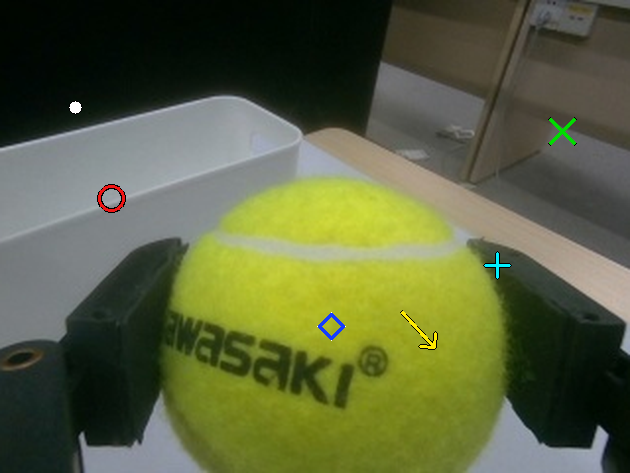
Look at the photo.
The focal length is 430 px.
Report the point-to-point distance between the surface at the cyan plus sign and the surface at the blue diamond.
1.7 in
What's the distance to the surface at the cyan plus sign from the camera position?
3.5 in
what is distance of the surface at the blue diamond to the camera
2.5 in
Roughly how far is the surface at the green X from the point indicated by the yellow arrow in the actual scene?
99.3 in
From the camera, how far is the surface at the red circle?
11.8 in
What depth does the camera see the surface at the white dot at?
41.5 in
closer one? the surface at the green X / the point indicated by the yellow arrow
the point indicated by the yellow arrow
